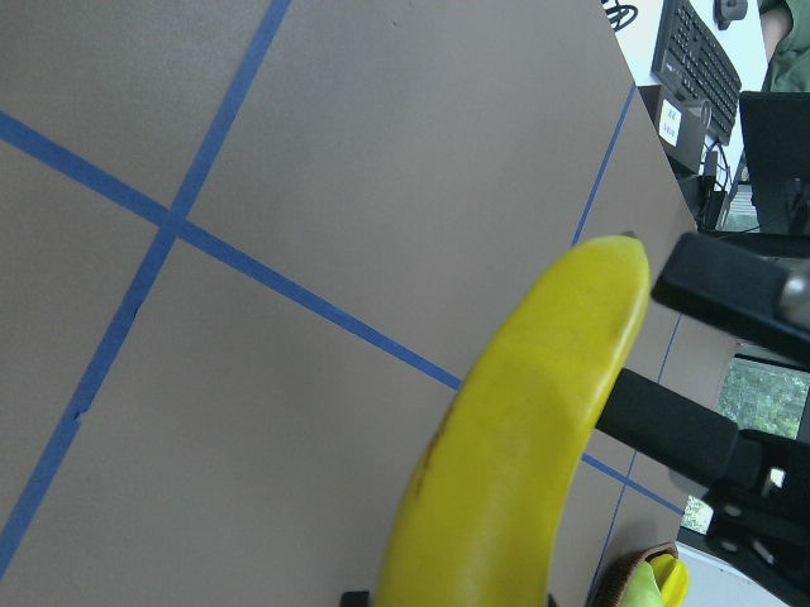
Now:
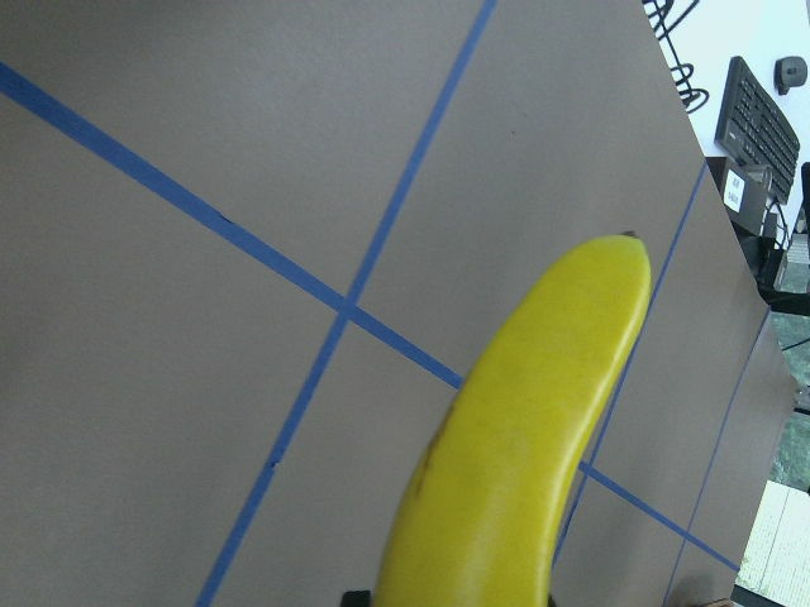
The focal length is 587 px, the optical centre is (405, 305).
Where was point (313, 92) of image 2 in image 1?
out of view
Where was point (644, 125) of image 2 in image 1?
[560, 32]
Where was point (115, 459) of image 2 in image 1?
out of view
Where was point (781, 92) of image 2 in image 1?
[721, 27]
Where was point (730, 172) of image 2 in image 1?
[666, 103]
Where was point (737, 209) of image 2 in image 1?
[673, 143]
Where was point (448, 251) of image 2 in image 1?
[312, 159]
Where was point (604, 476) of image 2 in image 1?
hidden
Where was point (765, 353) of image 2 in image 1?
hidden
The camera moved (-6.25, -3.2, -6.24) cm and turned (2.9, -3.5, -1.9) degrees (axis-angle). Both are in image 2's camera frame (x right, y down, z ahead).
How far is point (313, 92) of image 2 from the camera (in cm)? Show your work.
In image 1: out of view, so can't triangulate
Depth by eye ≈ 32.5 cm
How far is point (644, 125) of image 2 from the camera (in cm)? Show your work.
In image 1: (560, 32)
Lens distortion: small
Corrected for the turn = (560, 32) rotated by (-2.9, 3.5, 1.9) degrees = (604, 69)
Parallax in y = 69 − 125 = -56 px
Pixels from centre = 69 − 305 = -236 px
Depth = (focal length × move down − pixels from centre × move ahead) / parallax = (587 × (-3.2) − (-236) × (-6.24)) / (-56) = (-1878.4 − 1472.64) / (-56) = -3351.04 / (-56) = 59.8 cm
